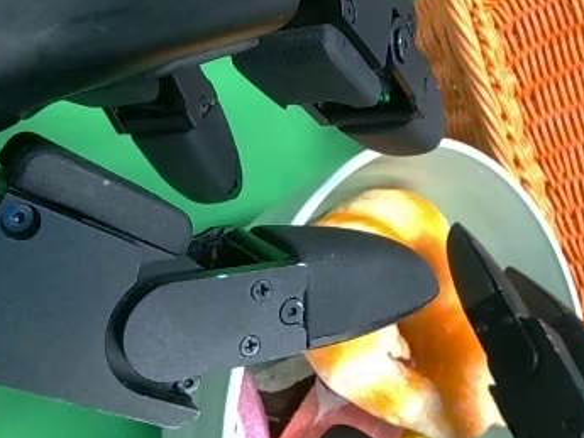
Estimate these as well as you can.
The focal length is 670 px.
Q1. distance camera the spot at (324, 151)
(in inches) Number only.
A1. 13.2

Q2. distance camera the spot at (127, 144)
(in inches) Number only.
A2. 10.6

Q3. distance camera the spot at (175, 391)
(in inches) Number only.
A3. 3.9

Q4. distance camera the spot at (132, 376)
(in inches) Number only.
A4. 3.7

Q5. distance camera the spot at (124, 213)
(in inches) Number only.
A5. 3.7

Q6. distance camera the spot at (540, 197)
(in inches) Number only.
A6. 17.8

